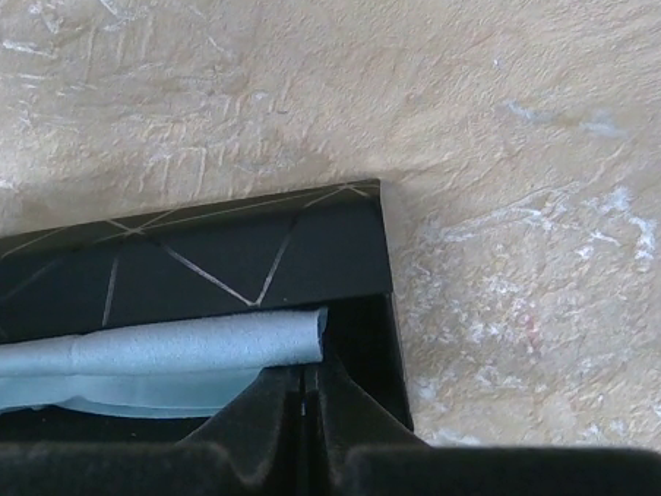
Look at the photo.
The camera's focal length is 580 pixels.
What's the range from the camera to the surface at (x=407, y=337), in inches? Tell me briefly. The range from the camera to the surface at (x=407, y=337) is 5.9 in.
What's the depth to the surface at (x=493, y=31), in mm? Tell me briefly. From the lens, the surface at (x=493, y=31) is about 126 mm away.
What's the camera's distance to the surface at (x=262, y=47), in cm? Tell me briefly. The z-distance from the camera to the surface at (x=262, y=47) is 13.1 cm.
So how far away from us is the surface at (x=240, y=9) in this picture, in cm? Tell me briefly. The surface at (x=240, y=9) is at a depth of 12.9 cm.
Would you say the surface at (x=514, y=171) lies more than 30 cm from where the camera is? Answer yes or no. no
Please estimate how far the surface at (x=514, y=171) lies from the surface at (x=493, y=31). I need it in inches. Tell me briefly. The Euclidean distance from the surface at (x=514, y=171) to the surface at (x=493, y=31) measures 1.2 in.
